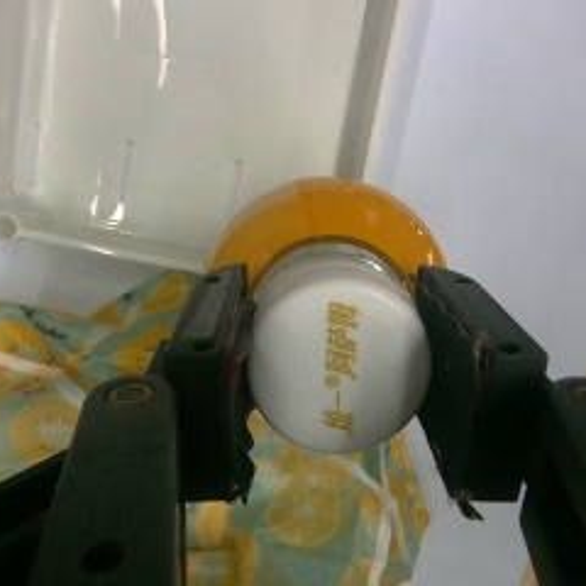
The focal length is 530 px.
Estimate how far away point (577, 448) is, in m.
0.061
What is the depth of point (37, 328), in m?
0.266
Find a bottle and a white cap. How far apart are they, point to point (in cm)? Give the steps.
Bottle: at (330, 242), depth ≈ 11.7 cm
White cap: at (338, 367), depth ≈ 8.9 cm
Offset in the image plane ≈ 2.3 cm
Depth offset = 11.7 − 8.9 = 2.8 cm
Straight-line distance = √(offset in the image plane² + depth offset²) = √(2.3² + 2.8²) = 3.6 cm
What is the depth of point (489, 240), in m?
0.306
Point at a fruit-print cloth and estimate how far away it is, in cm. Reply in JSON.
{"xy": [328, 526], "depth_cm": 30.5}
